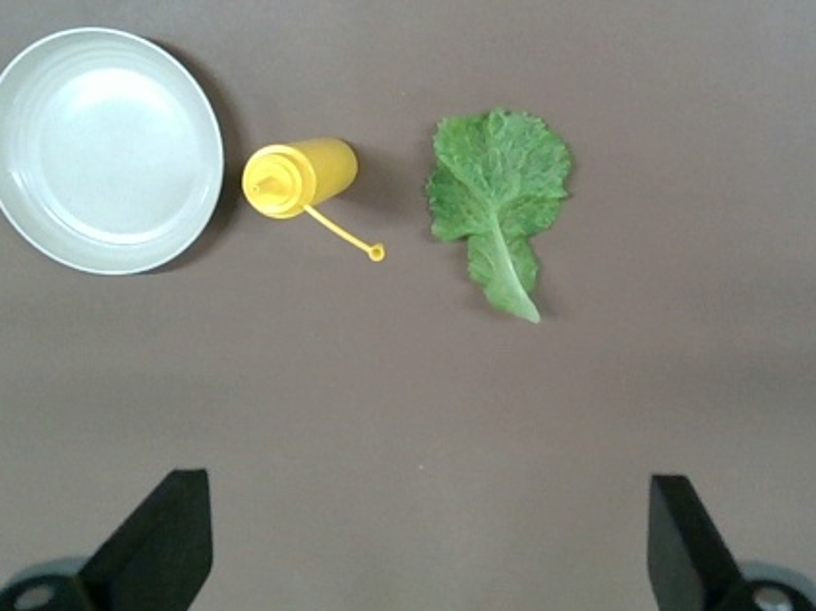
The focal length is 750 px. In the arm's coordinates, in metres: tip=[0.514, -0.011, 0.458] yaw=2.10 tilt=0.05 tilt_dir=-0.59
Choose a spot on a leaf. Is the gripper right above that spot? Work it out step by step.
Leaf: at (495, 188)
Spot straight below the gripper: (493, 218)
Error right in the picture ≈ 0.002 m
Error up in the picture ≈ 0.024 m
Picture right, in the arm's axes = (cos(yaw), sin(yaw)) = (cos(2.10), sin(2.10)) = (-0.505, 0.863)
Picture up, in the arm's axes = (-sin(yaw), cos(yaw)) = (-0.863, -0.505)
Move = error right × picture right + error up × picture up = 0.002 × (-0.505, 0.863) + 0.024 × (-0.863, -0.505) = (-0.022, -0.010) m
Target = tip + move = (0.514, -0.011) + (-0.022, -0.010) = (0.492, -0.021) m
Length of the move = √((-0.022)² + (-0.010)²) = 0.024 m
Lined up (within 0.02 m)? 0.024 ≥ 0.02, so no
